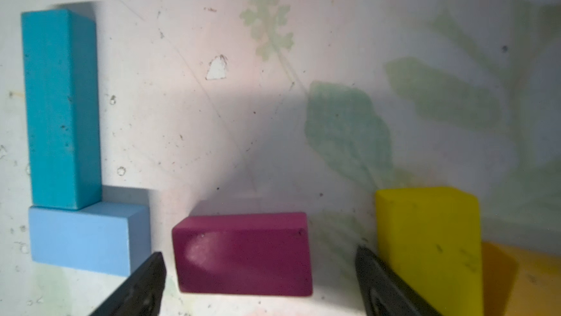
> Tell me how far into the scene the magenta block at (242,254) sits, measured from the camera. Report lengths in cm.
9.0cm.
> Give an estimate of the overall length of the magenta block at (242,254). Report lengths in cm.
5.8cm.
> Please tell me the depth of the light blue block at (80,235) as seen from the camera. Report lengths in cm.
10.4cm.
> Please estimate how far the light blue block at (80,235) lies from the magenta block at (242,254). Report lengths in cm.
8.0cm.
